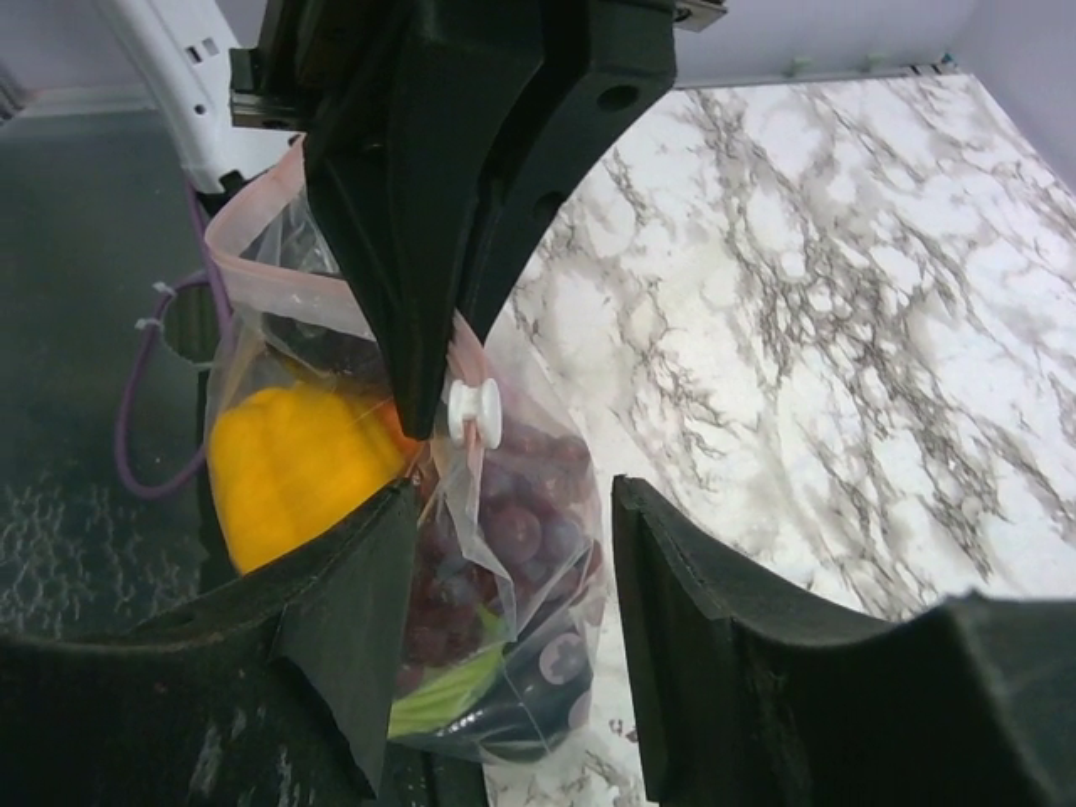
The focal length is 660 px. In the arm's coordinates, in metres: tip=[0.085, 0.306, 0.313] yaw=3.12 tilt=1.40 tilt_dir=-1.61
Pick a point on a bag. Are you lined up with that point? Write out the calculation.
Bag: at (305, 436)
Spot straight below the gripper: (499, 597)
Gap right in the image ≈ -0.072 m
Gap up in the image ≈ 0.054 m
Image right, in the arm's axes = (cos(yaw), sin(yaw)) = (cos(3.12), sin(3.12)) = (-1.000, 0.022)
Image up, in the arm's axes = (-sin(yaw), cos(yaw)) = (-0.022, -1.000)
Move = gap right × image right + gap up × image up = -0.072 × (-1.000, 0.022) + 0.054 × (-0.022, -1.000) = (0.071, -0.056) m
Target = tip + move = (0.085, 0.306) + (0.071, -0.056) = (0.156, 0.250) m
Distance to move = √(0.071² + (-0.056)²) = 0.090 m
Lined up (within 0.02 m)? 0.090 ≥ 0.02, so no
